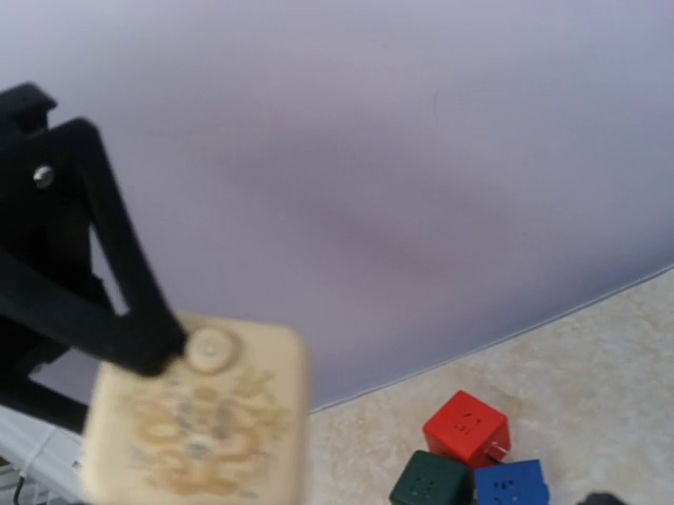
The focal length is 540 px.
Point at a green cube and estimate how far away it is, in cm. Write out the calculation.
Pixel: (432, 479)
Endpoints: (399, 477), (470, 477)
Apparent size = 470 - 399 = 71 px
Real size: about 6.3 cm
Depth = focal length * real size / apparent size = 540 * 6.3 / 71 = 47.9 cm
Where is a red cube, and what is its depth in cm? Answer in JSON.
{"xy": [467, 431], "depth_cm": 47.5}
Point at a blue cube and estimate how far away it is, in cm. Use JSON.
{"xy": [516, 483], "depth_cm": 41.8}
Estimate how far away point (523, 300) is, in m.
0.661
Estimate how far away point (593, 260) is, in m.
0.649
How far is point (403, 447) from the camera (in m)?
0.550
